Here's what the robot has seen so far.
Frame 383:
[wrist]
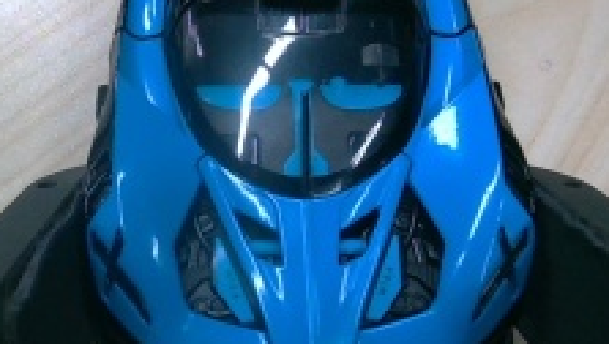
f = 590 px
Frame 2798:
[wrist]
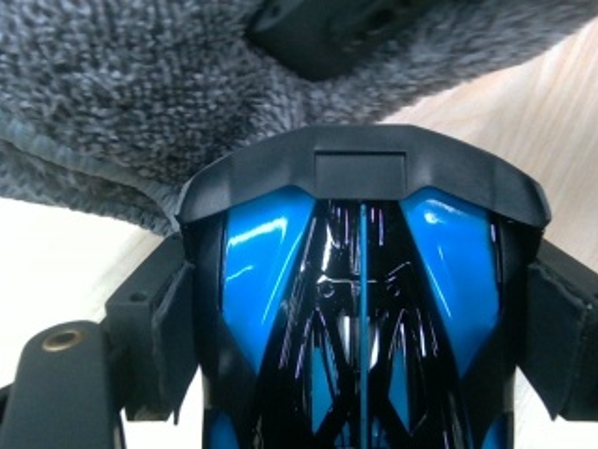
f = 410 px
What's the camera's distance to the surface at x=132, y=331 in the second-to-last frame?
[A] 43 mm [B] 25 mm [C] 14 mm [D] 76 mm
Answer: D
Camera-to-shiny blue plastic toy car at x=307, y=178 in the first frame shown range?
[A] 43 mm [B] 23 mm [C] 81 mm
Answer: C
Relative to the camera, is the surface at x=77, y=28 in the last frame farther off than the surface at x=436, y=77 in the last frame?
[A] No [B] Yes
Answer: A
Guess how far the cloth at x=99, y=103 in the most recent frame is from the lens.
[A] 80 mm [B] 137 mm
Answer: A
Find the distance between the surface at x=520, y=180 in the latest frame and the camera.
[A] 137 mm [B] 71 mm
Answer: B
